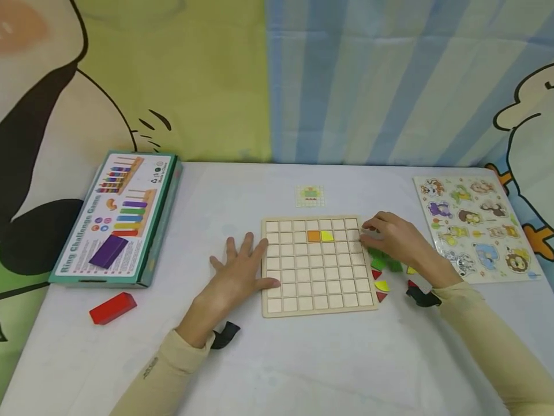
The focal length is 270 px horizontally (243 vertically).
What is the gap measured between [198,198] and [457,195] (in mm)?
621

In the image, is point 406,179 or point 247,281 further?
point 406,179

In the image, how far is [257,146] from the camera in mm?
646

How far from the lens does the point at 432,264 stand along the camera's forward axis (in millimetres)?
420

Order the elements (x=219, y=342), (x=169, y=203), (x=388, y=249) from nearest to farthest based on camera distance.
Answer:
(x=219, y=342), (x=388, y=249), (x=169, y=203)

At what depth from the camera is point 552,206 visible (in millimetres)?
549

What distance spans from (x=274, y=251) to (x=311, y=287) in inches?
4.27

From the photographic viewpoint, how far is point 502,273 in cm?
53.2

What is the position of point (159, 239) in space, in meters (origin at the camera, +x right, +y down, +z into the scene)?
(-0.230, 0.069, 0.565)

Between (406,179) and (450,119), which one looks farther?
(406,179)

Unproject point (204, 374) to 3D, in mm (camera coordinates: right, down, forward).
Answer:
(-119, 307, 464)

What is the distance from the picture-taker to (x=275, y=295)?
0.519 metres

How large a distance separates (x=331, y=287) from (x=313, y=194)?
0.233 meters

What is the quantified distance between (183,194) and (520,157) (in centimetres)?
81.3

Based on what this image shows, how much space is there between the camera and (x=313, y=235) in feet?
1.898

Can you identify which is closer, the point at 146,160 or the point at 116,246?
the point at 116,246

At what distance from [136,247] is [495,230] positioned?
769 mm

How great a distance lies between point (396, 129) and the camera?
595 mm

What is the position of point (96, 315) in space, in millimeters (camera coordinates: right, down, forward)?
(-300, 199, 488)

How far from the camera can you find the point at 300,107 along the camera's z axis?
52.8 cm

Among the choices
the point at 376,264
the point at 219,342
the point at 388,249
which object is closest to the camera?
the point at 219,342

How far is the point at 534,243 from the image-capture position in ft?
1.894

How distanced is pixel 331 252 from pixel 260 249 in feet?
0.487
